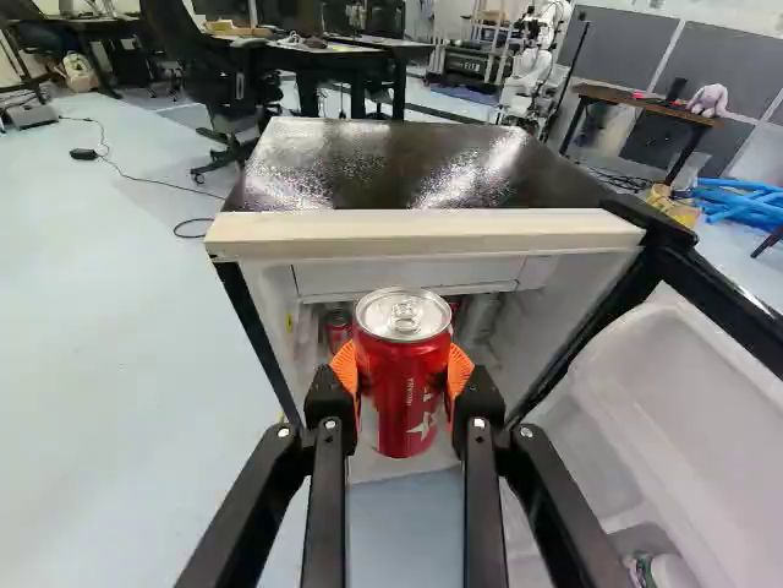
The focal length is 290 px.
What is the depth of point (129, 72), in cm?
379.3
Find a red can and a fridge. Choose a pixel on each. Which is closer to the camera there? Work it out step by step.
Red can: at (404, 374), depth ≈ 16.6 cm
Fridge: at (416, 234), depth ≈ 26.9 cm
Comparison: 16.6 < 26.9
Answer: red can
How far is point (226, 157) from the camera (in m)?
2.012
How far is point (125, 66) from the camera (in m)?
3.733
